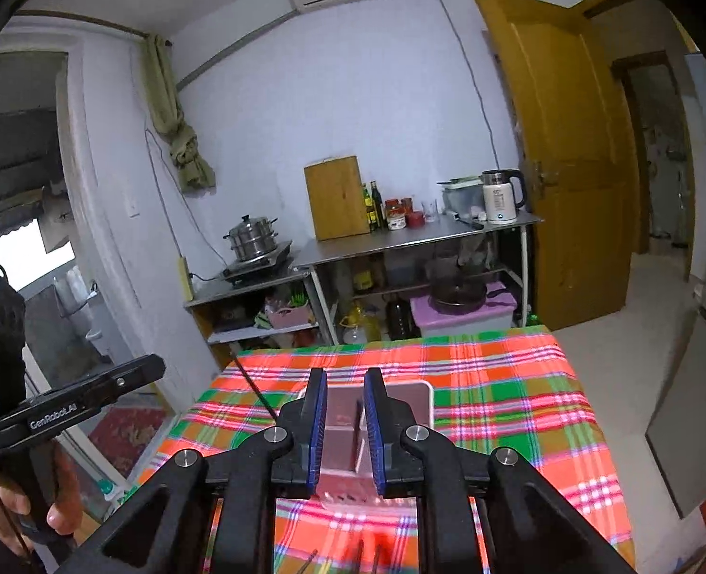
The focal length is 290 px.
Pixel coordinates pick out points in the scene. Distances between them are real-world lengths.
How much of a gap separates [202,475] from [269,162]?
5.850 feet

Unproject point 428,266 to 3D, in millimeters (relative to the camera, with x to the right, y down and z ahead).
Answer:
(423, -118, 1609)

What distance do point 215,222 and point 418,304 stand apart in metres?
1.366

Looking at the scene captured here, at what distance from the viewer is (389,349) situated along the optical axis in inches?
23.75

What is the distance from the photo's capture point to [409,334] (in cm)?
178.4

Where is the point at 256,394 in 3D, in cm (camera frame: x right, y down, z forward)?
(-19.2, 21.2, 53.4)

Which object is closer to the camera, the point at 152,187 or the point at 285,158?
the point at 152,187

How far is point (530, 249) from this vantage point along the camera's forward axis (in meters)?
1.348

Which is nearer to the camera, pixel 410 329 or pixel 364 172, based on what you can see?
pixel 364 172

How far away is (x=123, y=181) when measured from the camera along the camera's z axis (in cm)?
103.6

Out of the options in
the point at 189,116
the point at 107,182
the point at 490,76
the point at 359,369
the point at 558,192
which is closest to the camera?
the point at 359,369

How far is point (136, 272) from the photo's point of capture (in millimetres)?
1111

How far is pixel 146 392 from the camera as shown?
5.404 feet

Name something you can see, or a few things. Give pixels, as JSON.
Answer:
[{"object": "pale pink divided utensil holder", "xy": [414, 397]}]

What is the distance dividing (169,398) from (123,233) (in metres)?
0.903

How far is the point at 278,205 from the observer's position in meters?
1.686

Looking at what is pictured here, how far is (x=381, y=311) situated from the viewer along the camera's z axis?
1804 millimetres

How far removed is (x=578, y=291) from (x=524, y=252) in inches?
22.04
